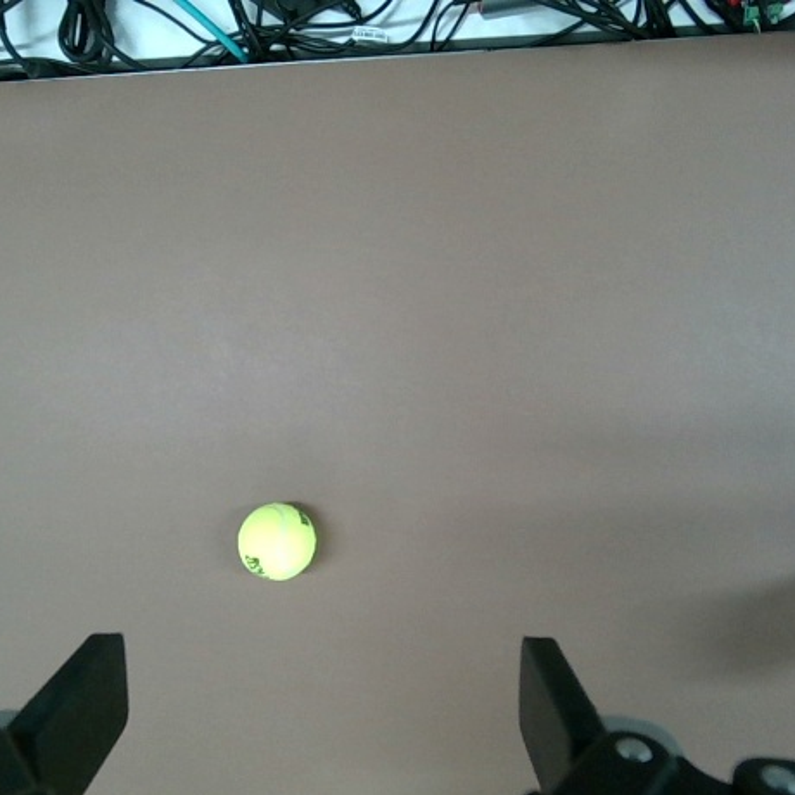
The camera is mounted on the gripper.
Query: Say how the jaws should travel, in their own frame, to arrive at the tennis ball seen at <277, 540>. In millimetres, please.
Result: Go 65 millimetres to the left, 74 millimetres down and 404 millimetres forward.
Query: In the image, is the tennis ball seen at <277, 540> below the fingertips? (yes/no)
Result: No.
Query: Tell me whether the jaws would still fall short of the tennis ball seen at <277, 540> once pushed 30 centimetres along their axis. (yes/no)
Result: yes
